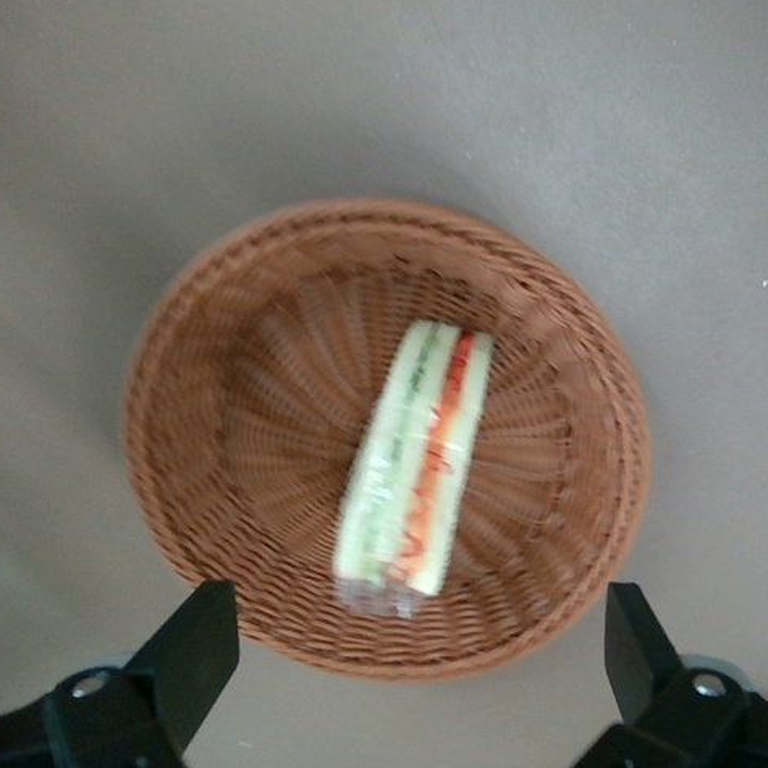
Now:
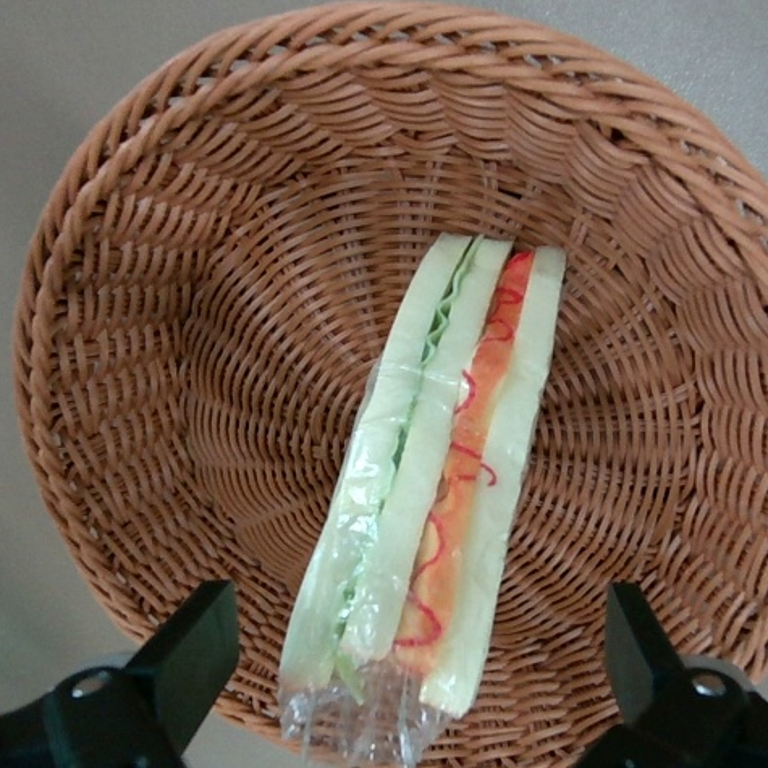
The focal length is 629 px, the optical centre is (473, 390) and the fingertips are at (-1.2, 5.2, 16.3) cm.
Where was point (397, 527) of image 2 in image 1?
[399, 494]
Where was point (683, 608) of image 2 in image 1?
[556, 557]
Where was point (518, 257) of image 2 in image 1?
[464, 338]
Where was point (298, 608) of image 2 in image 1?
[348, 537]
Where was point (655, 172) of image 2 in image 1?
[545, 303]
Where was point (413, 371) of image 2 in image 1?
[402, 406]
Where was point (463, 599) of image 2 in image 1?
[434, 533]
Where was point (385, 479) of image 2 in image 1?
[389, 468]
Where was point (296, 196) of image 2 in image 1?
[322, 286]
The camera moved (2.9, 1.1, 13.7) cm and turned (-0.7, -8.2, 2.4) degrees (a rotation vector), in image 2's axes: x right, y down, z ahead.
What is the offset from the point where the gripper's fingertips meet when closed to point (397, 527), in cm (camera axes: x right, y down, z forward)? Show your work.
In image 1: (399, 494)
Lens distortion: small
Corrected for the turn = (399, 494) rotated by (0.7, 8.2, -2.4) degrees = (494, 487)
Shift in x = 494 − 397 = 97 px
Pixels from centre = 494 − 473 = 21 px
Depth = (focal length × move right − pixels from centre × move ahead) / shift = (629 × 2.9 − 21 × 13.7) / 97 = (1824.1 − 287.7) / 97 = 1536.4 / 97 = 15.8 cm
Right of the camera = (x − centre x) × depth / focal length = (397 − 473) × 15.8 / 629 = -1.9 cm
Down from the camera = (y − centre y) × depth / focal length = (527 − 390) × 15.8 / 629 = 3.4 cm
From the fingertips = (right, down, depth) − fingertips = (-1.9, 3.4, 15.8) − (-1.2, 5.2, 16.3) = (-0.7, -1.8, -0.5) cm
Between the fingers? no
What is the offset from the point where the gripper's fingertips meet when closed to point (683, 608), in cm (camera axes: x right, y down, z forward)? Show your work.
In image 1: (556, 557)
Lens distortion: small
Corrected for the turn = (556, 557) rotated by (0.7, 8.2, -2.4) degrees = (657, 548)
Shift in y = 548 − 608 = -60 px
Pixels from centre = 548 − 390 = 158 px
Depth = (focal length × move down − pixels from centre × move ahead) / shift = (629 × 1.1 − 158 × 13.7) / (-60) = (691.9 − 2164.6) / (-60) = -1472.7 / (-60) = 24.5 cm
Right of the camera = (x − centre x) × depth / focal length = (683 − 473) × 24.5 / 629 = 8.2 cm
Down from the camera = (y − centre y) × depth / focal length = (608 − 390) × 24.5 / 629 = 8.5 cm
From the fingertips = (right, down, depth) − fingertips = (8.2, 8.5, 24.5) − (-1.2, 5.2, 16.3) = (9.4, 3.3, 8.2) cm
Between the fingers? no
